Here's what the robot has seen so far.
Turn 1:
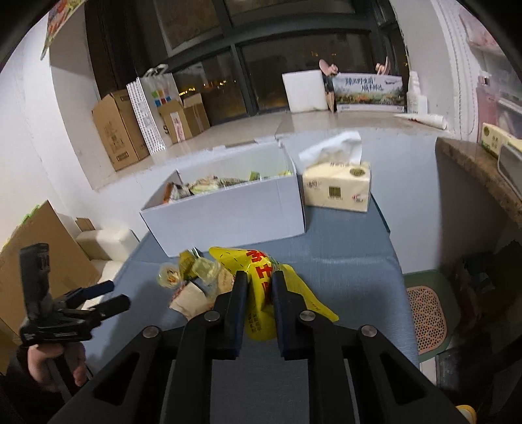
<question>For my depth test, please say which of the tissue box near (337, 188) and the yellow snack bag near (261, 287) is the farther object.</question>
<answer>The tissue box is further.</answer>
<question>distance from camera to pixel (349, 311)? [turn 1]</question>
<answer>The depth is 21.9cm.</answer>
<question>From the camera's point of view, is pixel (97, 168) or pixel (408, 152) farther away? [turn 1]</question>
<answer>Pixel (97, 168) is the more distant one.</answer>
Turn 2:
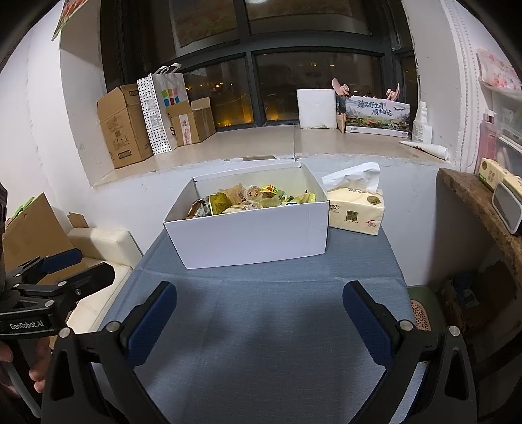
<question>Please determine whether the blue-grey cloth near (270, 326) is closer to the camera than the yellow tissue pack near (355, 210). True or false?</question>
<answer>True</answer>
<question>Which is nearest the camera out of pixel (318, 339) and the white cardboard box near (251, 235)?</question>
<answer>That's pixel (318, 339).</answer>
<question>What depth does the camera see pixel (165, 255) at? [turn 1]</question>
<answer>Roughly 40.0cm.</answer>
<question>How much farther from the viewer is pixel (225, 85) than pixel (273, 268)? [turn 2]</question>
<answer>Depth difference is 49.8cm.</answer>
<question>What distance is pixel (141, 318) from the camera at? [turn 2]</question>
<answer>It's about 7.3cm away.</answer>
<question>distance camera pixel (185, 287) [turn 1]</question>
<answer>About 30.2cm.</answer>
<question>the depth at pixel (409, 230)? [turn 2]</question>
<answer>Its depth is about 55.2cm.</answer>
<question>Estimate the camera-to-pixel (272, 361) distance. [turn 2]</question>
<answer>22.7cm.</answer>
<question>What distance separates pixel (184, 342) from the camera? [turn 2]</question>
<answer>Roughly 26.2cm.</answer>
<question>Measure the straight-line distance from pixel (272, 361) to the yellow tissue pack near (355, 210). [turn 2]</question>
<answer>That's roughly 32.0cm.</answer>
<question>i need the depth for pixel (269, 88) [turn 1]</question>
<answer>Its depth is about 84.1cm.</answer>
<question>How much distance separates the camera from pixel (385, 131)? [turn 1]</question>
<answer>Around 39.1cm.</answer>
